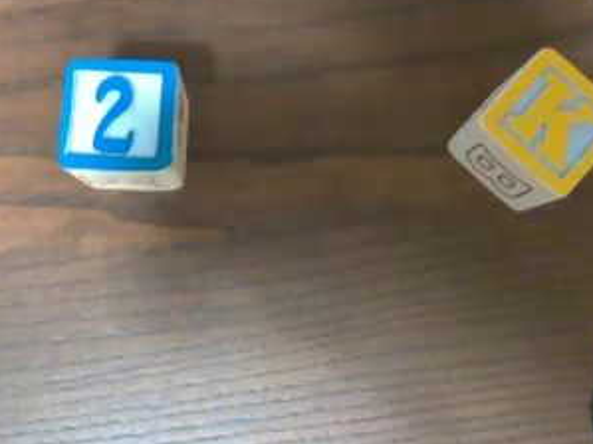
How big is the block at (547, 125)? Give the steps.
Actual size ≈ 4.0 cm
Edge pixels: (488, 189), (588, 81)
Size in the image = √((588 − 488)² + (189 − 81)²) = 147 px
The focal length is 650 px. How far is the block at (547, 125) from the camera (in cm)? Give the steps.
Distance = focal length × actual size / size in the image = 650 × 4.0 / 147 = 17.7 cm
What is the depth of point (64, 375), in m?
0.187
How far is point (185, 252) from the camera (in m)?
0.193
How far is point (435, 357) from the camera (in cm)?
18.9
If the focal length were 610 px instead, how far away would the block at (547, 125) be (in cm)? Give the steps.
Distance = focal length × actual size / size in the image = 610 × 4.0 / 147 = 16.6 cm
